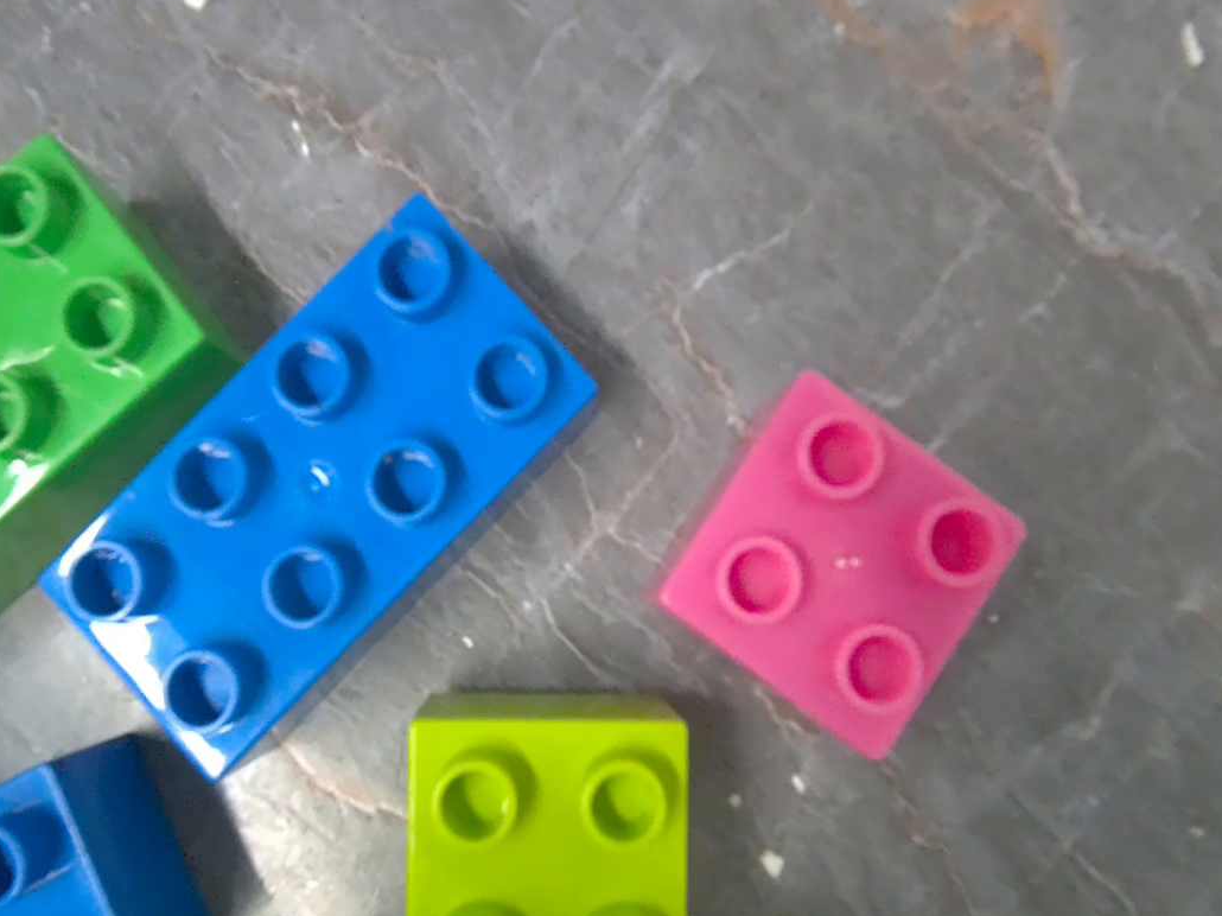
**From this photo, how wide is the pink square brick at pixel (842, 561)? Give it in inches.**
1.3 in

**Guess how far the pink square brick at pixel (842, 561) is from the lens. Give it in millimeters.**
92 mm

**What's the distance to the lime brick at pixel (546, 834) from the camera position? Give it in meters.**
0.089 m

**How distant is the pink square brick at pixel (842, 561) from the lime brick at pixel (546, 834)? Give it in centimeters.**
4.5 cm

